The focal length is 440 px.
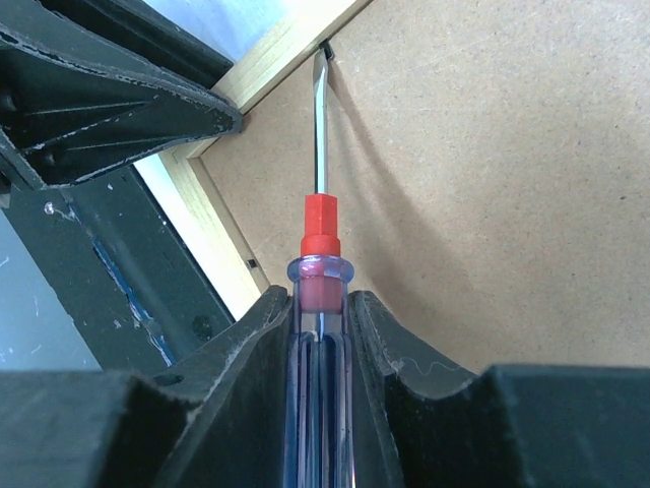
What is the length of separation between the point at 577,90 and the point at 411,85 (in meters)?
0.053

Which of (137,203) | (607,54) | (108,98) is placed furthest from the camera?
(137,203)

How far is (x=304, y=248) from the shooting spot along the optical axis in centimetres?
13.1

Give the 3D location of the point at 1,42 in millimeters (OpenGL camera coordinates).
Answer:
(-90, 56, -121)

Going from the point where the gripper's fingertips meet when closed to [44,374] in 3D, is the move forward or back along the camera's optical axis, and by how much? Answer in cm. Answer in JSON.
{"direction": "back", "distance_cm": 11.6}

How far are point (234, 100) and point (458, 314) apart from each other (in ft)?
0.420

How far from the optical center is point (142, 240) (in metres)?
0.258

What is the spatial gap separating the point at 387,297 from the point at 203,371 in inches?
4.52

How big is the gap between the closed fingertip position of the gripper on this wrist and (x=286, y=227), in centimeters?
5.8

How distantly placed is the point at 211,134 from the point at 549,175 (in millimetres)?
132

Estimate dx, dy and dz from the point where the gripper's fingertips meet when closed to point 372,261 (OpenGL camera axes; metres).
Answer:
(0.021, 0.011, -0.034)

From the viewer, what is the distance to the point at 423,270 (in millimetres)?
173

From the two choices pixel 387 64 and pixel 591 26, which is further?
pixel 387 64

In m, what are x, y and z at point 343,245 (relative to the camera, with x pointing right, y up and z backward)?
(0.008, -0.001, -0.187)

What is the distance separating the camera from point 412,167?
16.5 centimetres

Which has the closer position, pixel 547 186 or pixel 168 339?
pixel 547 186

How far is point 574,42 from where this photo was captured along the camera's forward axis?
132 millimetres

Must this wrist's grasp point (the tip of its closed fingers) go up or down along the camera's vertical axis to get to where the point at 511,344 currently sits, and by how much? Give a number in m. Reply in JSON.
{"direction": "down", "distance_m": 0.019}

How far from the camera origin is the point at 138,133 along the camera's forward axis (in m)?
0.174

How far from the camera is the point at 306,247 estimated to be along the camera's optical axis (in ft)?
0.429

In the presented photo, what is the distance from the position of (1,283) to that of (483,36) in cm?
38.8

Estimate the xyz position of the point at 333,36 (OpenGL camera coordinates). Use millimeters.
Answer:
(3, 79, -167)

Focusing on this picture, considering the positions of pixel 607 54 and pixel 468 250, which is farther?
pixel 468 250

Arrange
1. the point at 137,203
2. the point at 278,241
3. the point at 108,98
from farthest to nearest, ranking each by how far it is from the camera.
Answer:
the point at 137,203 → the point at 278,241 → the point at 108,98

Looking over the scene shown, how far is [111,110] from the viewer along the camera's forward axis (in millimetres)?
160

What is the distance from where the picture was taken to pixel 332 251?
13.0 cm

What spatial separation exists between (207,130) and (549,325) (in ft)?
0.501
